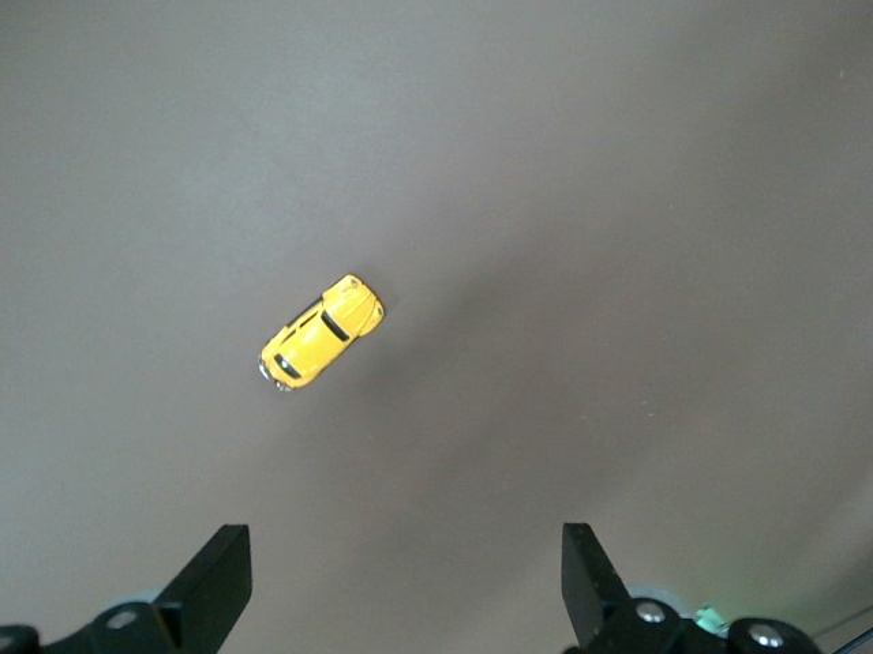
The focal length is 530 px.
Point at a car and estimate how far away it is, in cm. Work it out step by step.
Location: (321, 331)
Edges: (268, 378), (372, 291)
Span in the image = √((372 − 268)² + (378 − 291)²) = 136 px
Real span ≈ 11.1 cm
Depth = focal length × real span ÷ span in the image = 530 × 11.1 ÷ 136 = 43.3 cm
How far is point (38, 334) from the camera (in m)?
0.411
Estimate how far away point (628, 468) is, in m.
0.522
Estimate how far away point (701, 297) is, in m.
0.493
